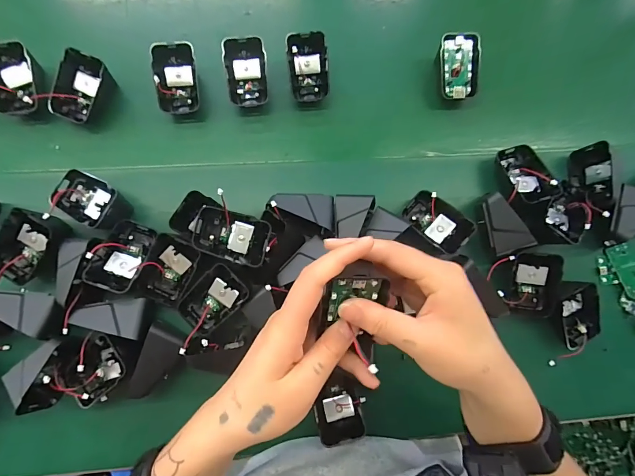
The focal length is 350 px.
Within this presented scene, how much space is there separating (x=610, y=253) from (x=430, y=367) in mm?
313

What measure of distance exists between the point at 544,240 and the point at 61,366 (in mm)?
504

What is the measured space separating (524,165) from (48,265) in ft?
1.63

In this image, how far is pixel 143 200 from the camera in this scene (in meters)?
0.39

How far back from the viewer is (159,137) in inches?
16.04

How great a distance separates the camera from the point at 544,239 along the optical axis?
37.6 centimetres

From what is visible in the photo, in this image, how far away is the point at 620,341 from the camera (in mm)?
388

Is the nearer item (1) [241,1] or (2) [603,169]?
(2) [603,169]

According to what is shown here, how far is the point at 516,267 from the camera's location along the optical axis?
368 millimetres

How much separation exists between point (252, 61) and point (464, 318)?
13.31 inches

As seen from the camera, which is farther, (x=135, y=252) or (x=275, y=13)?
(x=275, y=13)

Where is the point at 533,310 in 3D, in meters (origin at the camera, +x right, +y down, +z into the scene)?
(0.233, 0.078, 0.378)

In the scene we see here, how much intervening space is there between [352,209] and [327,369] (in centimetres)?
16.7

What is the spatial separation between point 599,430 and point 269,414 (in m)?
0.74

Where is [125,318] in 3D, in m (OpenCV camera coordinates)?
(-0.176, 0.074, 0.321)

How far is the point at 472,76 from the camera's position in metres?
0.40

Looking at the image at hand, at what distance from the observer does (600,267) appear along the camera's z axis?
39.7 cm

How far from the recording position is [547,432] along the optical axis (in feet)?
0.82

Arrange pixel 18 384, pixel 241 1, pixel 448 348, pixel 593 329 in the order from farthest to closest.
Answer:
pixel 241 1, pixel 593 329, pixel 18 384, pixel 448 348

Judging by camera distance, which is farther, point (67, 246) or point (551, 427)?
point (67, 246)

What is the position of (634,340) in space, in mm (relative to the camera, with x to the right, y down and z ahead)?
(352, 114, 389)

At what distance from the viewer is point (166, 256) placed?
1.157 ft

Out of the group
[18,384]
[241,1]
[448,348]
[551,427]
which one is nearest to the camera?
[448,348]
